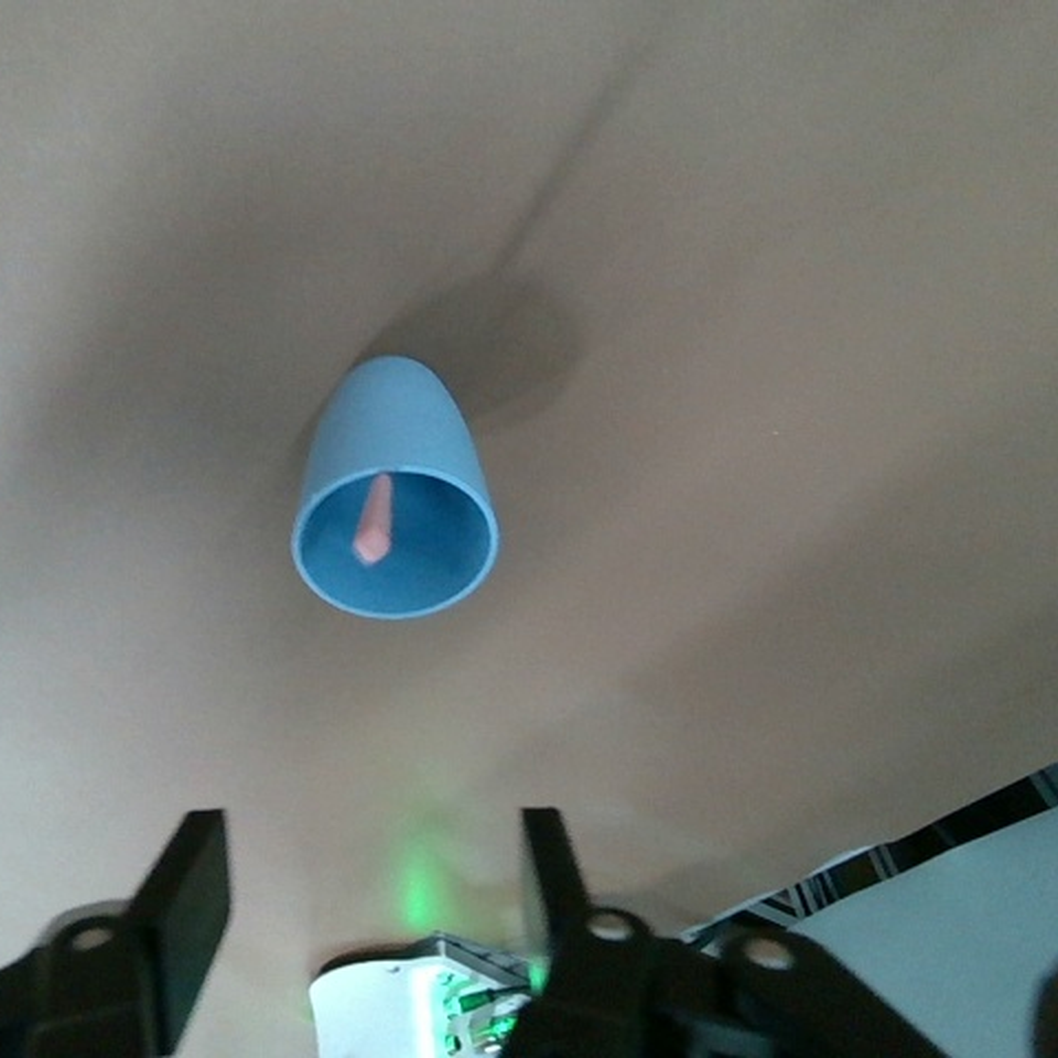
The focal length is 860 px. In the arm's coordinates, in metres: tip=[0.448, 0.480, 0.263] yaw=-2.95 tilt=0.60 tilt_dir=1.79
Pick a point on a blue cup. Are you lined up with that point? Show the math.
Blue cup: pixel (393, 419)
Spot straight below the gripper: (388, 271)
Error right in the image ≈ 0.002 m
Error up in the image ≈ -0.027 m
Image right, in the arm's axes = (cos(yaw), sin(yaw)) = (cos(-2.95), sin(-2.95)) = (-0.982, -0.190)
Image up, in the arm's axes = (-sin(yaw), cos(yaw)) = (0.190, -0.982)
Move = error right * image right + error up * image up = 0.002 * (-0.982, -0.190) + (-0.027) * (0.190, -0.982) = (-0.007, 0.026) m
Target = tip + move = (0.448, 0.480) + (-0.007, 0.026) = (0.441, 0.506) m
Distance to move = sqrt((-0.007)^2 + 0.026^2) = 0.027 m
Lined up (within 0.02 m)? 0.027 >= 0.02, so no
